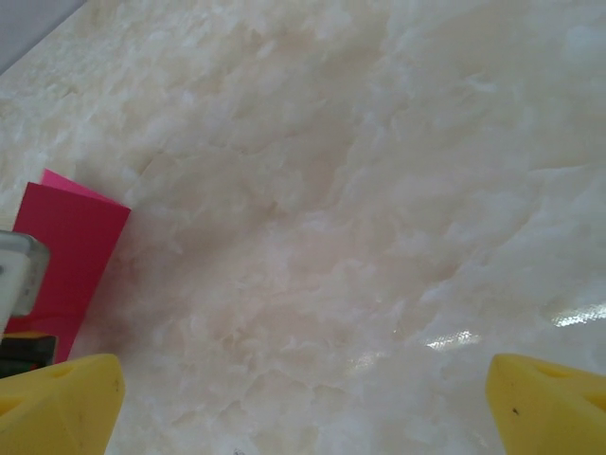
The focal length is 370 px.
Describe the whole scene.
Most of the view is a pale, polished surface with a marbled pattern and a few bright reflections near the lower right. At the left is a red and pink item that looks like folded card or paper, partly hidden by a whitish object and a dark one at the edge. Yellow gripper fingers reach in from the two bottom corners.
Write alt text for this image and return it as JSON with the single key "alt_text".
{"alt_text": "Shiny cream marble-patterned surface with a red and pink folded item at the left edge and two yellow gripper fingers in the lower corners"}
Before grasping the point at <72, 251>, does the gripper need to go left?
yes
Would the hand remain short of the point at <72, 251> following a 40 centimeters forward move along its axis?
no
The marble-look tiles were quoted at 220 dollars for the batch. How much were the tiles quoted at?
220 dollars
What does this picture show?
It shows a glossy, cream-coloured marbled surface with a folded red and pink item at the left and yellow gripper fingers at the bottom corners.
